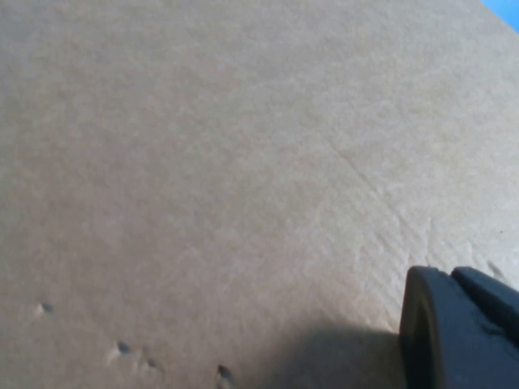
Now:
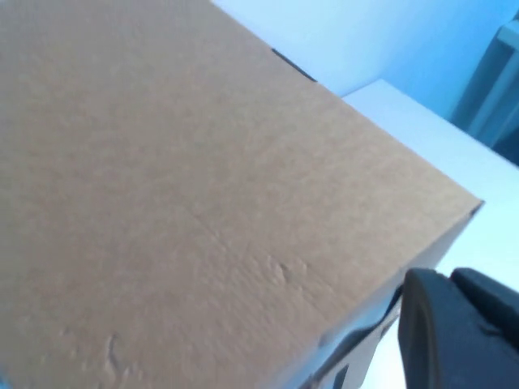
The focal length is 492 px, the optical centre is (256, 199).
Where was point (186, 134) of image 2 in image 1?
[311, 21]
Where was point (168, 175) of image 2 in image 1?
[291, 77]
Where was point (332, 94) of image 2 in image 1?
[494, 15]
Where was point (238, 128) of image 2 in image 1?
[384, 29]
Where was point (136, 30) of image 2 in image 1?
out of view
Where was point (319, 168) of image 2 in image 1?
[504, 114]
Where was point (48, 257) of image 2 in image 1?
[89, 184]
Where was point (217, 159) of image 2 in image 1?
[362, 68]
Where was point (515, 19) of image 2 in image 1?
out of view
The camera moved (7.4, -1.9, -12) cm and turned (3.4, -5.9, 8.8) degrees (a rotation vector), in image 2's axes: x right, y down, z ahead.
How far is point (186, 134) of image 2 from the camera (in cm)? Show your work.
Match in image 1: (311, 21)
Lens distortion: small
Without the rotation = (311, 21) rotated by (-3.4, 5.9, -8.8) degrees = (336, 41)
Parallax in x = 336 - 186 = 150 px
Pixels from centre = 336 - 256 = 80 px
Depth = (focal length × move right - pixels from centre × move ahead) / parallax = (492 × 7.4 - 80 × (-12)) / 150 = (3640.8 - (-960)) / 150 = 4600.8 / 150 = 30.7 cm
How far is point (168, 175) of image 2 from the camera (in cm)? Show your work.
Match in image 1: (291, 77)
Lens distortion: small
Without the rotation = (291, 77) rotated by (-3.4, 5.9, -8.8) degrees = (325, 99)
Parallax in x = 325 - 168 = 157 px
Pixels from centre = 325 - 256 = 69 px
Depth = (focal length × move right - pixels from centre × move ahead) / parallax = (492 × 7.4 - 69 × (-12)) / 157 = (3640.8 - (-828)) / 157 = 4468.8 / 157 = 28.5 cm
